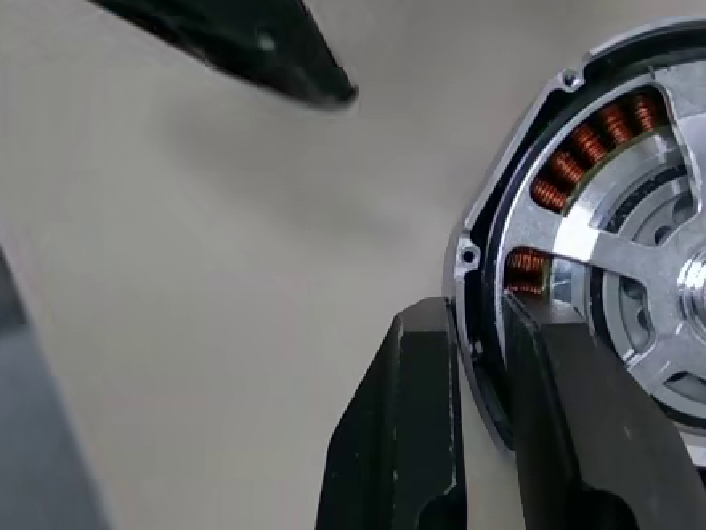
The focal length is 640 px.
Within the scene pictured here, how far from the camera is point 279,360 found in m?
0.14

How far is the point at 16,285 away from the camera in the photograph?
148mm

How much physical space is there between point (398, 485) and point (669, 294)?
0.06 meters

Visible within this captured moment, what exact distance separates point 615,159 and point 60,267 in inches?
4.74

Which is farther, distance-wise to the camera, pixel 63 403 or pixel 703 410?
pixel 63 403

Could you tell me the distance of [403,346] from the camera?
3.15 inches

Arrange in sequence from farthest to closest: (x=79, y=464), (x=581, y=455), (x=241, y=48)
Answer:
(x=79, y=464)
(x=241, y=48)
(x=581, y=455)

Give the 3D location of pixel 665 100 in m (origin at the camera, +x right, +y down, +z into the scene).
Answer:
(0.052, -0.027, 0.100)

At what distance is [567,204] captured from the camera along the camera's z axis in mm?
105

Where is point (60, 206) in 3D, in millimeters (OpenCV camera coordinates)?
(-67, -14, 149)

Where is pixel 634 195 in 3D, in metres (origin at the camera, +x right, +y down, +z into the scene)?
(0.047, -0.012, 0.103)

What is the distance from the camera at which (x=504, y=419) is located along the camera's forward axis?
10.8 centimetres

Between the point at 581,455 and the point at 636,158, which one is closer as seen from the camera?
the point at 581,455

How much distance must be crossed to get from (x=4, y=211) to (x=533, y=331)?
126 mm

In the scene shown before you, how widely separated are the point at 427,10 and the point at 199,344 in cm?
9.6

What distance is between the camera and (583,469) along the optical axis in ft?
0.20

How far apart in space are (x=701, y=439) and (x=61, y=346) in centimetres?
13.2

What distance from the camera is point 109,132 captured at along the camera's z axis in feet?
0.49

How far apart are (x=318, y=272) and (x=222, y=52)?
61 mm

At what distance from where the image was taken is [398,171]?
145 mm

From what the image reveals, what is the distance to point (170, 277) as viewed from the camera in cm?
14.7

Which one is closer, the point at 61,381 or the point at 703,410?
the point at 703,410

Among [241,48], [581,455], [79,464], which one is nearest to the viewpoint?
[581,455]
